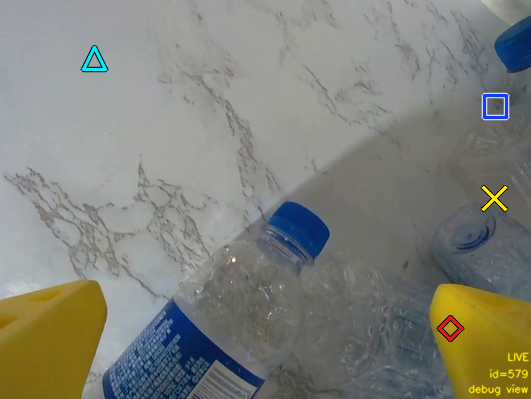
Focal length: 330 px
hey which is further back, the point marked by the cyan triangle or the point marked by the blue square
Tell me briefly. The point marked by the blue square is the more distant one.
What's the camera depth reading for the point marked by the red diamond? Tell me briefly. Close to 8.6 centimeters.
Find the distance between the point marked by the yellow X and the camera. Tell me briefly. Depth: 21.6 centimeters.
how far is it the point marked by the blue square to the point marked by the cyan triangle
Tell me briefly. My estimate is 26.5 centimeters.
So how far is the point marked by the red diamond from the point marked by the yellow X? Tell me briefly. Just about 17.1 centimeters.
